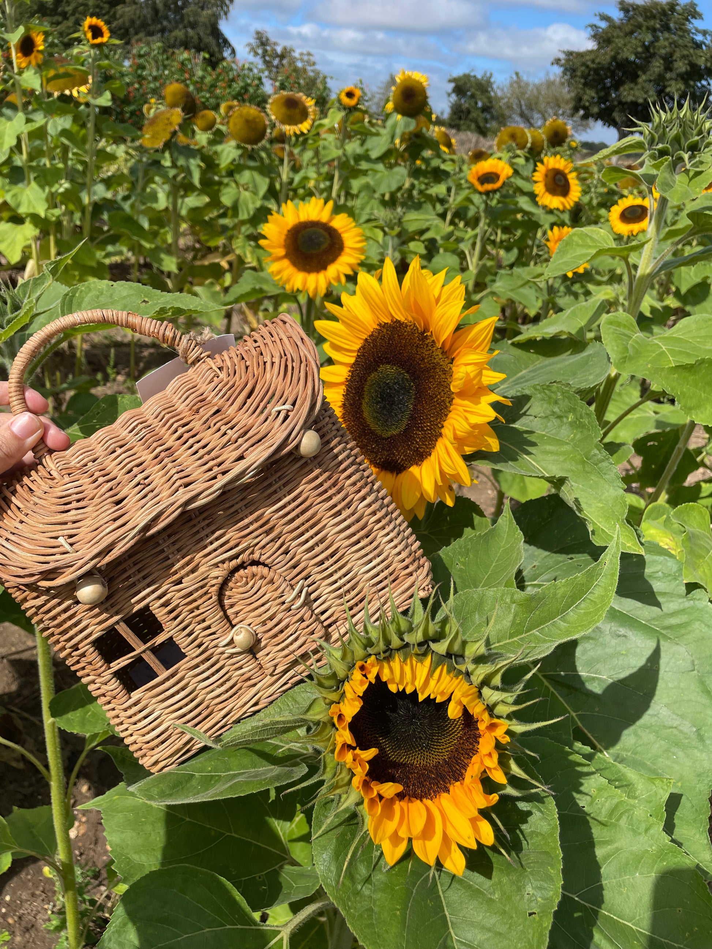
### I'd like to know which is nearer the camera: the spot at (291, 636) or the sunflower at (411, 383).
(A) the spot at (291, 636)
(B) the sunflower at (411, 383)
A

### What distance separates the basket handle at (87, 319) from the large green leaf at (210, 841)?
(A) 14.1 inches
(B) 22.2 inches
A

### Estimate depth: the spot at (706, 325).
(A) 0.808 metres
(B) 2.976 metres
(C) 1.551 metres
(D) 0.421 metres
A

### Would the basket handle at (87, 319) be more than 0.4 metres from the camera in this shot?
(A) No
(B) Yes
B

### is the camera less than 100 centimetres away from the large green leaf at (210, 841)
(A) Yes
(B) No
A

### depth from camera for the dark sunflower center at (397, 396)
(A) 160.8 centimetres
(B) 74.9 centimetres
B

